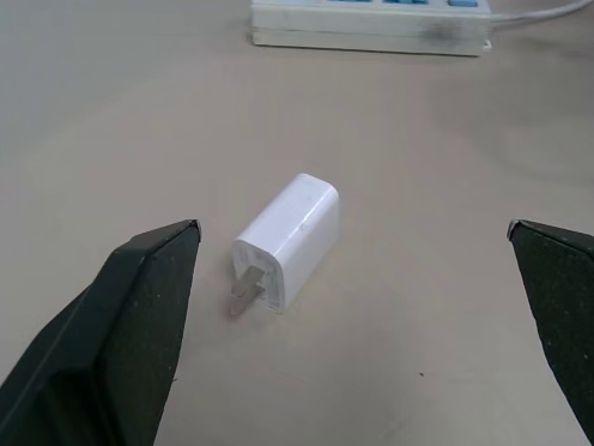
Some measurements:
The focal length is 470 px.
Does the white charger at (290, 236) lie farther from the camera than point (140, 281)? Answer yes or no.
Yes
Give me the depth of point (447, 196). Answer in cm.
23.7 cm, roughly.
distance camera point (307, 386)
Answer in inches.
It's roughly 6.7 in from the lens.
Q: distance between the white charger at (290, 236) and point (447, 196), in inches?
It comes to 3.8 in.
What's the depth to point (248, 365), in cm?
That's 17.6 cm.
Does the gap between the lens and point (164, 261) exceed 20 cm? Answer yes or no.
No
